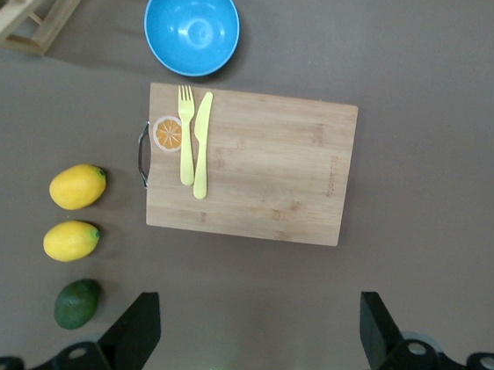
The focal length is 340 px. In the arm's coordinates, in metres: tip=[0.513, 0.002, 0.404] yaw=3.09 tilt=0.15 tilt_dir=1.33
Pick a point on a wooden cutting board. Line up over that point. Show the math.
Wooden cutting board: pixel (280, 149)
Where the gripper would land: (282, 151)
Error right in the image ≈ -0.003 m
Error up in the image ≈ 0.004 m
Image right, in the arm's axes = (cos(yaw), sin(yaw)) = (cos(3.09), sin(3.09)) = (-0.999, 0.052)
Image up, in the arm's axes = (-sin(yaw), cos(yaw)) = (-0.052, -0.999)
Move = error right · image right + error up · image up = -0.003 · (-0.999, 0.052) + 0.004 · (-0.052, -0.999) = (0.003, -0.004) m
New position = tip + move = (0.513, 0.002) + (0.003, -0.004) = (0.516, -0.002) m
Length of the move = √(0.003² + (-0.004)²) = 0.005 m
Lined up already (within 0.02 m)? 0.005 < 0.02, so yes
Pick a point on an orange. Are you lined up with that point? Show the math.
Orange: pixel (167, 129)
Where the gripper would land: (282, 151)
Error right in the image ≈ -0.181 m
Error up in the image ≈ 0.041 m
Image right, in the arm's axes = (cos(yaw), sin(yaw)) = (cos(3.09), sin(3.09)) = (-0.999, 0.052)
Image up, in the arm's axes = (-sin(yaw), cos(yaw)) = (-0.052, -0.999)
Move = error right · image right + error up · image up = -0.181 · (-0.999, 0.052) + 0.041 · (-0.052, -0.999) = (0.179, -0.050) m
New position = tip + move = (0.513, 0.002) + (0.179, -0.050) = (0.692, -0.048) m
Length of the move = √(0.179² + (-0.050)²) = 0.186 m
Lined up (within 0.02 m)? 0.186 ≥ 0.02, so no
